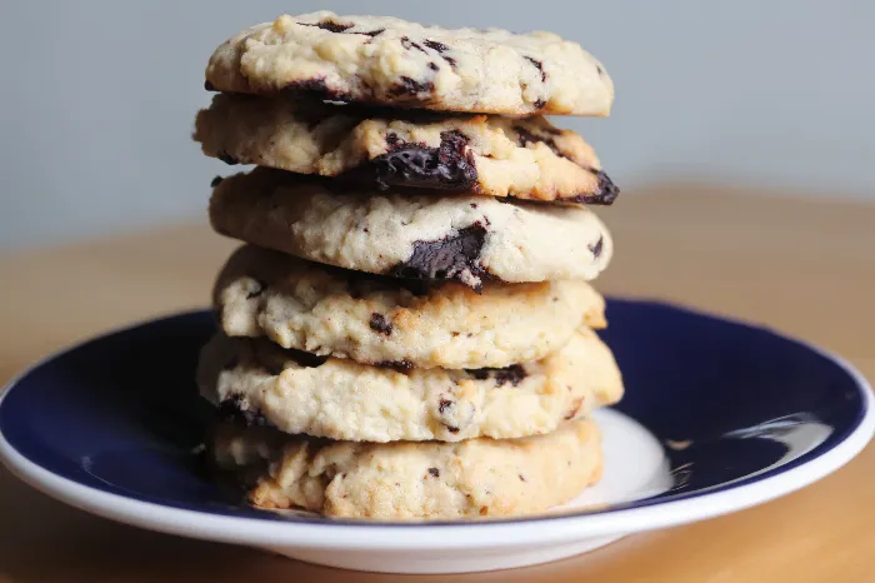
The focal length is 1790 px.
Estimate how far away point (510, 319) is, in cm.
31.4
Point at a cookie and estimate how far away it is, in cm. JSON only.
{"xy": [404, 393], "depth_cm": 30.6}
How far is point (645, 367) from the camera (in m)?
0.398
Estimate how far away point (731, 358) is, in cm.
38.7
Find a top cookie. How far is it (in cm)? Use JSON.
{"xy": [413, 68], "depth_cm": 29.0}
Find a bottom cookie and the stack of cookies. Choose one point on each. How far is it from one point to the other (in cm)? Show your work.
Bottom cookie: at (413, 472), depth ≈ 31.0 cm
Stack of cookies: at (405, 268), depth ≈ 29.7 cm
Offset in the image plane ≈ 3.5 cm
Depth offset = 31.0 − 29.7 = 1.3 cm
Distance = √(offset in the image plane² + depth offset²) = √(3.5² + 1.3²) = 3.7 cm
